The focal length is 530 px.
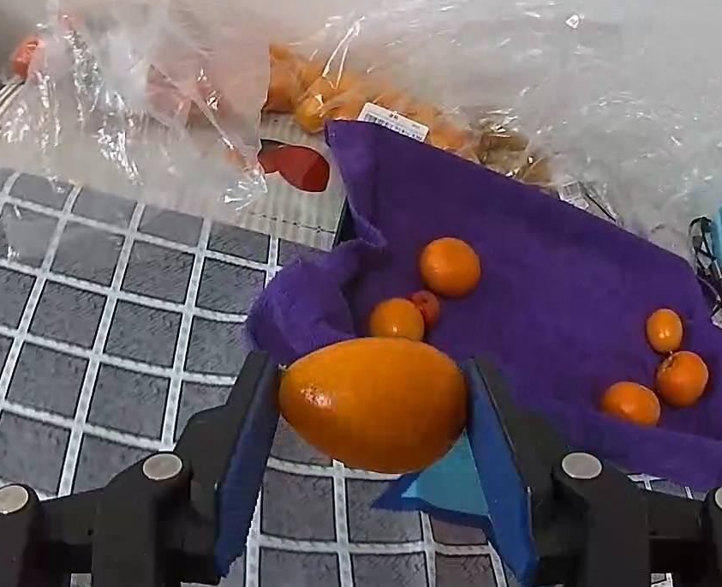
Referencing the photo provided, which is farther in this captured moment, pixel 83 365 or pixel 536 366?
pixel 536 366

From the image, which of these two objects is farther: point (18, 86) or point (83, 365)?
point (18, 86)

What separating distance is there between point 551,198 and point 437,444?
35.0 centimetres

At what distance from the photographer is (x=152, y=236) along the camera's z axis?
0.937ft

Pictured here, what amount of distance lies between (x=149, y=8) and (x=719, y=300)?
1.993 feet

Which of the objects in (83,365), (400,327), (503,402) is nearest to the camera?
(503,402)

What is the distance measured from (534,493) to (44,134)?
0.317 m

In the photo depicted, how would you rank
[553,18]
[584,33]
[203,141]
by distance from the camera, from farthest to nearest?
1. [584,33]
2. [553,18]
3. [203,141]

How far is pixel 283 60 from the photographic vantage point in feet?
1.361

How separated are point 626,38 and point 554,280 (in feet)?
0.917

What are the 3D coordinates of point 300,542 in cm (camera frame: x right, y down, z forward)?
(-2.7, 11.2, 21.7)

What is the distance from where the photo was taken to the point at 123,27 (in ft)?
0.979

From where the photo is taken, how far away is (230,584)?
193 millimetres

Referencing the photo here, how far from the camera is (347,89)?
40.9cm

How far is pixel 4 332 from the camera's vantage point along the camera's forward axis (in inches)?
8.71

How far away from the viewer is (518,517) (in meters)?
0.073

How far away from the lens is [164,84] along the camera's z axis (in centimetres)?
30.8

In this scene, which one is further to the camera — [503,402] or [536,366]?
[536,366]

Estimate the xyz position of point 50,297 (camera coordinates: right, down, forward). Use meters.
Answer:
(-0.162, 0.006, 0.243)

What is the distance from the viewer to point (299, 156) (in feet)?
1.297

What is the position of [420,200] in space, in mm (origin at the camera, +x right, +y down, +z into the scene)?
(45, -69, 390)

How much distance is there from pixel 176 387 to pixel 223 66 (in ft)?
0.738

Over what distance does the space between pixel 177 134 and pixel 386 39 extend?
0.665ft
